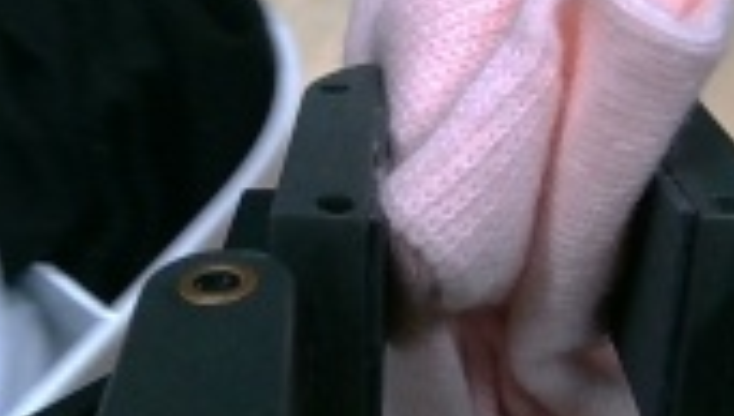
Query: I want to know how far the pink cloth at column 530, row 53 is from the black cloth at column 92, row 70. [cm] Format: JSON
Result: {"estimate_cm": 11}
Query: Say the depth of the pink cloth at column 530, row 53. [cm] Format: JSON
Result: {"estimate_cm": 8}
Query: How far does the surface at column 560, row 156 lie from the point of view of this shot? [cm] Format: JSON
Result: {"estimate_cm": 9}
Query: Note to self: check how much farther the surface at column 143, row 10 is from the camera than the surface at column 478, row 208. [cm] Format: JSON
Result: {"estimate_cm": 9}
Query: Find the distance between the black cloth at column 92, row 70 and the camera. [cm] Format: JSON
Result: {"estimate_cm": 17}
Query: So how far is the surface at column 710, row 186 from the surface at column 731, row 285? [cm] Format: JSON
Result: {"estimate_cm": 1}
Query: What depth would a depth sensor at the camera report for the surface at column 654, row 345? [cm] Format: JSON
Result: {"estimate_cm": 8}
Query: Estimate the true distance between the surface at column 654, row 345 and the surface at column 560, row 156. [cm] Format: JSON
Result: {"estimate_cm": 2}
